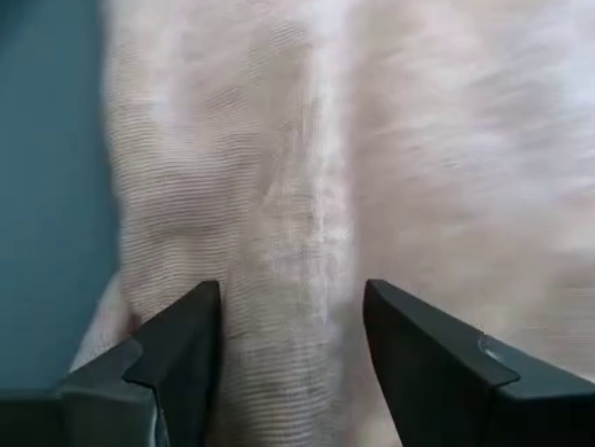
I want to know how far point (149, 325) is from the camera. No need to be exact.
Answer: 8 cm from the camera.
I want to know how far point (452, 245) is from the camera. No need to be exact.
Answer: 13 cm from the camera.
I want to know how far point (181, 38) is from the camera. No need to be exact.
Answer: 13 cm from the camera.
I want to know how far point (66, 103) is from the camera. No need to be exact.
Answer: 12 cm from the camera.
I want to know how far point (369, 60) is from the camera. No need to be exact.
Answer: 14 cm from the camera.
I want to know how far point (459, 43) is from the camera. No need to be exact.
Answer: 15 cm from the camera.
